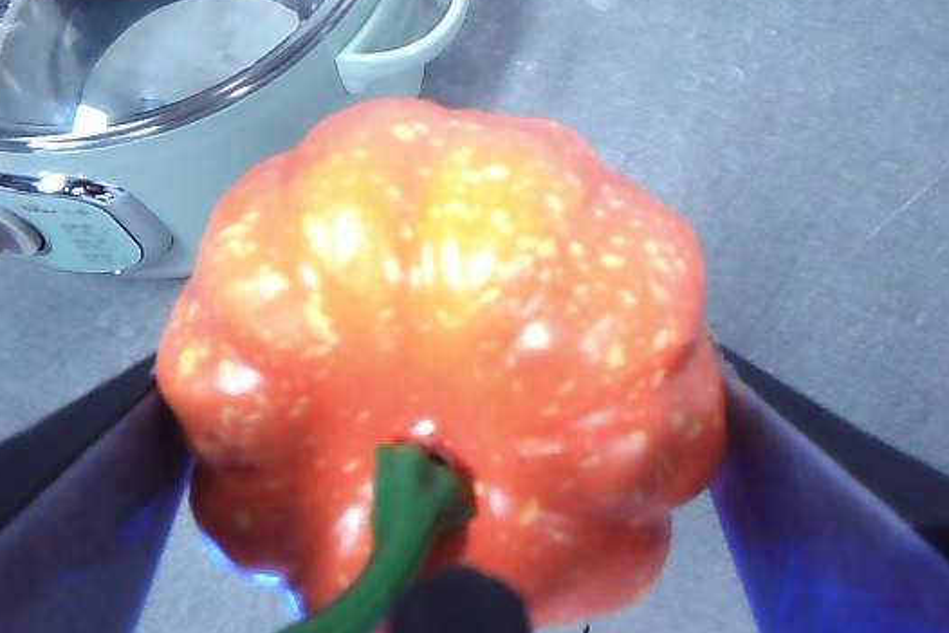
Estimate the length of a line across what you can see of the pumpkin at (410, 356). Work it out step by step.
Physical size: about 6.7 cm
Opposite edges: (160, 341), (720, 376)
Size in pixels = sqrt((720 - 160)^2 + (376 - 341)^2) = 561 px
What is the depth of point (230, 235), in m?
0.094
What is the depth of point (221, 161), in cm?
31.4
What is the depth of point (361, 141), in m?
0.098
